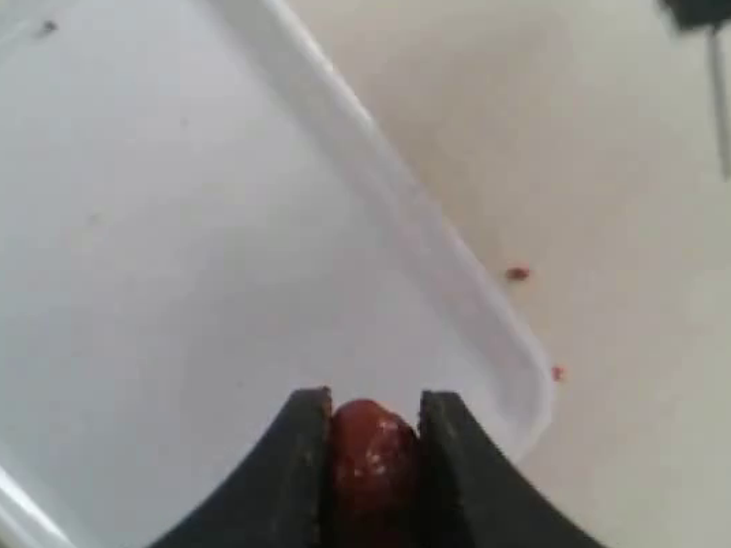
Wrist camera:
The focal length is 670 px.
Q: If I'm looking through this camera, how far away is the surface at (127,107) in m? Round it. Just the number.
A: 0.24
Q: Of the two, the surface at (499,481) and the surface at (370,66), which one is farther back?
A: surface at (370,66)
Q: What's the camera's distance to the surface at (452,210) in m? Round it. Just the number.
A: 0.27
